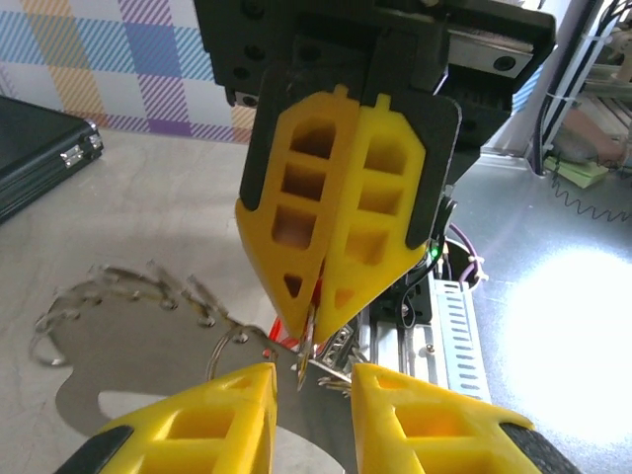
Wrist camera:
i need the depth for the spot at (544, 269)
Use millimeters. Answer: Around 507 millimeters.
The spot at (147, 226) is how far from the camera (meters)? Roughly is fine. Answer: Depth: 0.53 meters.
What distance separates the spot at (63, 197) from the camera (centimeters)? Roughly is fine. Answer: Its depth is about 57 centimeters.
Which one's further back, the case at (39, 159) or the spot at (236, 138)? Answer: The spot at (236, 138), it's more distant.
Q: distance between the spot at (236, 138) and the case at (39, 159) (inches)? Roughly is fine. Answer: Estimated: 14 inches.
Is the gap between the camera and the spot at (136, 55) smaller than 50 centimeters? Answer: No.
